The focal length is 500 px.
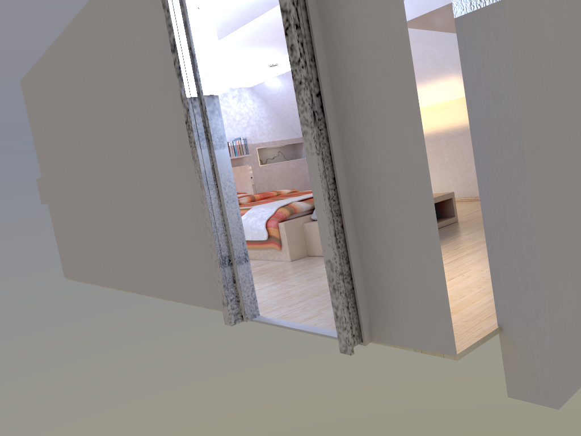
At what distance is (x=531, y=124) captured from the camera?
199 centimetres

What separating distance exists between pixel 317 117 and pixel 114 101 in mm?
2386

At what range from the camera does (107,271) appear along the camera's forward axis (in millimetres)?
4906

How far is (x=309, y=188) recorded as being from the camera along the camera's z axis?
874 cm

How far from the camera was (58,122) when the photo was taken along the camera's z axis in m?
5.14

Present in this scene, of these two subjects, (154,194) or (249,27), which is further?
(249,27)

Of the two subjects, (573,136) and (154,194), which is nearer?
(573,136)

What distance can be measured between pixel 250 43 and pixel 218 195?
3.77m

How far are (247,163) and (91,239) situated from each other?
3336 mm

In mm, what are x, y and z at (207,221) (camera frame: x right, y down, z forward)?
(-474, 18, 2869)

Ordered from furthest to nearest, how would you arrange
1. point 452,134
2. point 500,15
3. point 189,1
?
1. point 452,134
2. point 189,1
3. point 500,15

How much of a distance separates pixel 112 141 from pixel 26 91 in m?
2.41

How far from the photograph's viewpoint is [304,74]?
205 centimetres

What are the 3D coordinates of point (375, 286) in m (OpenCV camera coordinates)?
(0.37, 0.30, 2.21)

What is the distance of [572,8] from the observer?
2.28m

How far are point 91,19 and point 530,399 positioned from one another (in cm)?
395

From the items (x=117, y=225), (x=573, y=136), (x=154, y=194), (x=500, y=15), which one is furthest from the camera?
(x=117, y=225)

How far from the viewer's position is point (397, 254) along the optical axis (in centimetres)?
208

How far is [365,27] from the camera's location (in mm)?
1972

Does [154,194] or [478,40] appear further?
[154,194]

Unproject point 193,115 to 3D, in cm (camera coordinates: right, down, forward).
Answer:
(-54, -57, 279)

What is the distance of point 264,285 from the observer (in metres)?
3.78

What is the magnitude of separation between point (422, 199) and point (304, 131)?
22.0 inches
